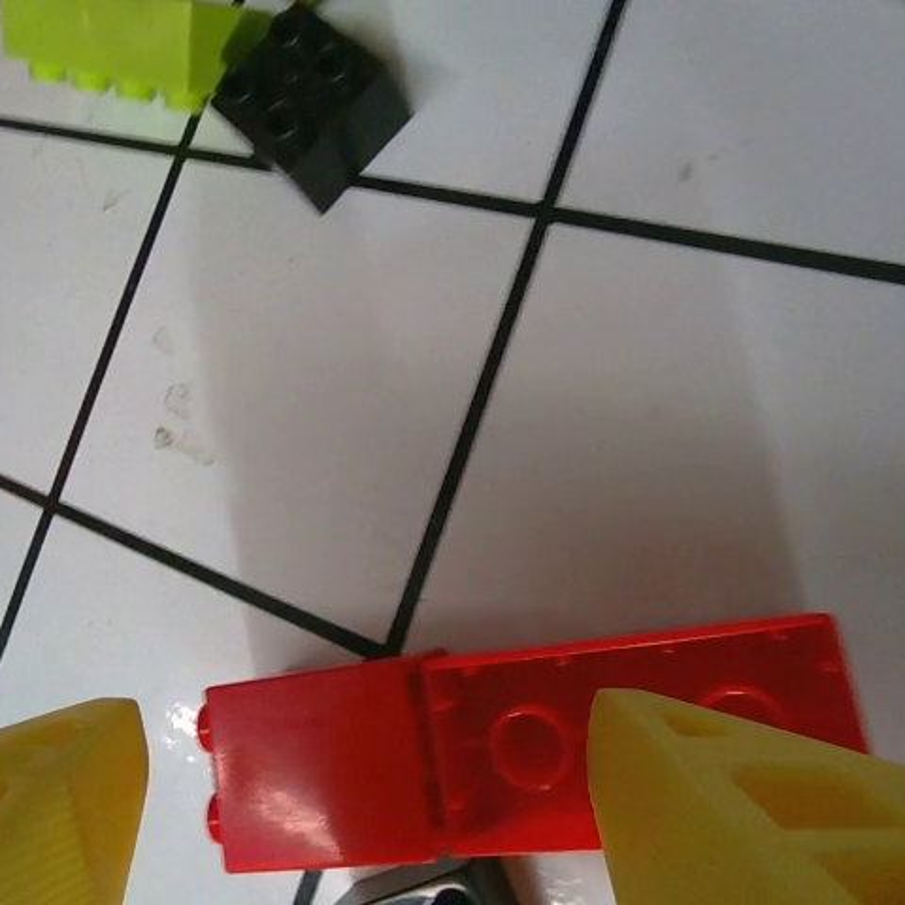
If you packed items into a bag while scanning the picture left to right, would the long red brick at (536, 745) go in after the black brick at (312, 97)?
yes
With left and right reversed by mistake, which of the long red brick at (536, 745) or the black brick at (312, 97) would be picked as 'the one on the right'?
the black brick
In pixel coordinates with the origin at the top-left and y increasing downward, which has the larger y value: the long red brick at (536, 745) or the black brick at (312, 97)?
the long red brick
